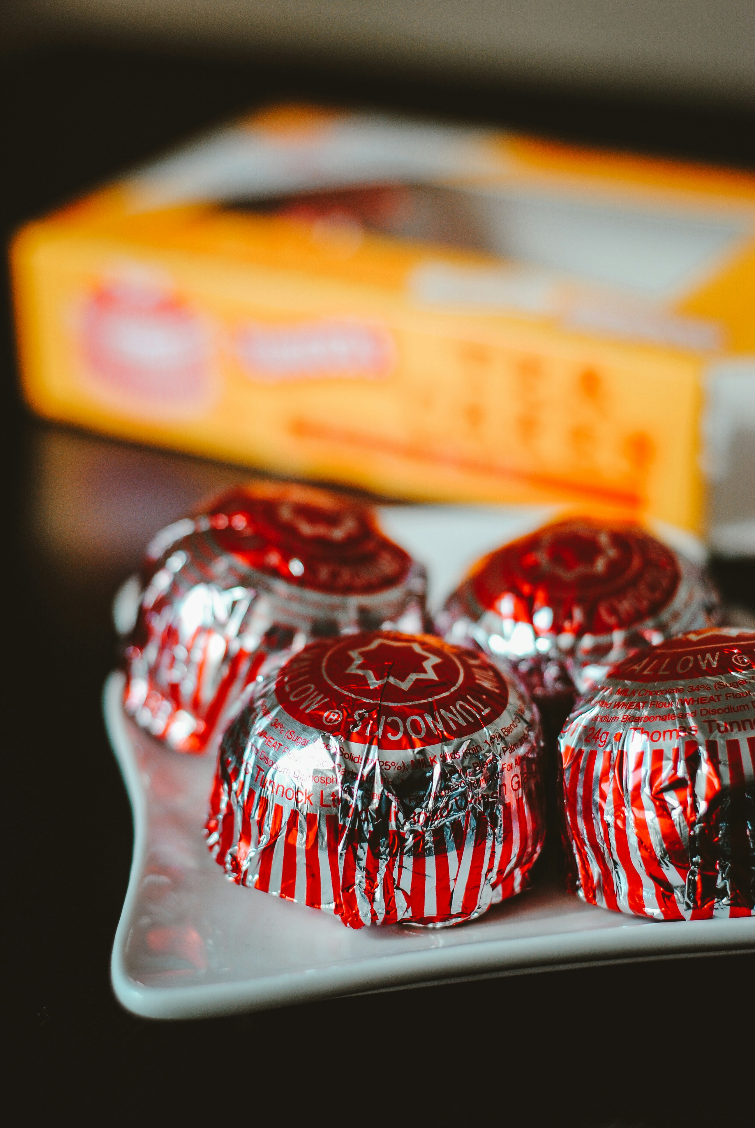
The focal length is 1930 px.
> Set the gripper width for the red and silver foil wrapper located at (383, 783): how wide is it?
5 cm
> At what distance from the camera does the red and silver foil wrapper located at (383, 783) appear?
30 cm
